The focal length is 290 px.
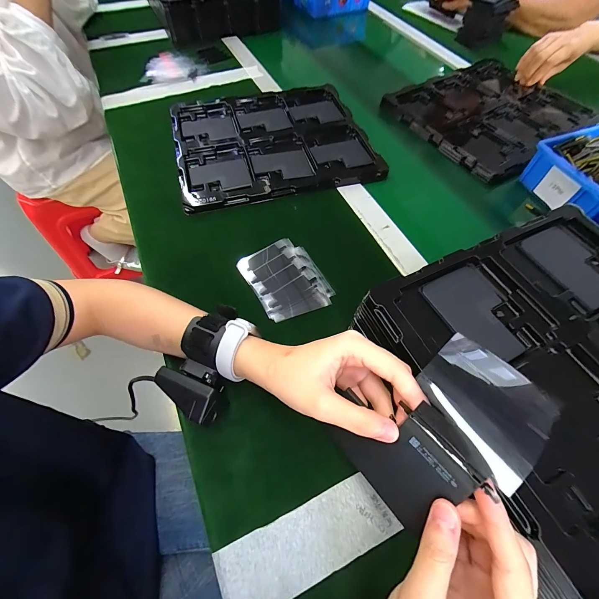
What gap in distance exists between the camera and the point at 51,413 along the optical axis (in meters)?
0.28

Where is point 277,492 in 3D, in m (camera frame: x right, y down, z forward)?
(-0.019, 0.173, 0.259)

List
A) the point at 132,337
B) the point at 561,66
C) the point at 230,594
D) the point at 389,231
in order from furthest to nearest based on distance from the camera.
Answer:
1. the point at 561,66
2. the point at 389,231
3. the point at 132,337
4. the point at 230,594

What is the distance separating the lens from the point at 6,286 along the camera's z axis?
250 mm

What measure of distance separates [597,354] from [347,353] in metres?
0.22

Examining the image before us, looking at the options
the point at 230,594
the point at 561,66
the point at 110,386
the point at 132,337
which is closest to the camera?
the point at 230,594

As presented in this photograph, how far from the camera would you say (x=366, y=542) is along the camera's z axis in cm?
24.2

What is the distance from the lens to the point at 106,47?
0.71m

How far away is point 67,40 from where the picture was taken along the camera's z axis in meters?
0.72

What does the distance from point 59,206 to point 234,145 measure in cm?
65.8

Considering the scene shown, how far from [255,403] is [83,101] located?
30.31 inches

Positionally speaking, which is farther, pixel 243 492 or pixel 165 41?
pixel 165 41

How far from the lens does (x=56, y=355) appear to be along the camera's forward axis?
1082 millimetres

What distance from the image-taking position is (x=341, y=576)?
23.1cm

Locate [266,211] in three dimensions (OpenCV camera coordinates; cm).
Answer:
(-5.1, -13.5, 44.0)

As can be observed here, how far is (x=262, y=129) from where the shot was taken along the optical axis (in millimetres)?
531

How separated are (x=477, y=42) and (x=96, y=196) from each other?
1.05m

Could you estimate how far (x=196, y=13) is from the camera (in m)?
0.70

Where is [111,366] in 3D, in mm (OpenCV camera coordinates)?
(-748, 266, 1151)

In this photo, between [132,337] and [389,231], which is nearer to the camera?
[132,337]

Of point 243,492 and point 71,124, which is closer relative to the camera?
point 243,492

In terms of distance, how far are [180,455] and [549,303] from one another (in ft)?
1.55

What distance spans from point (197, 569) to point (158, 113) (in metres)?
0.74
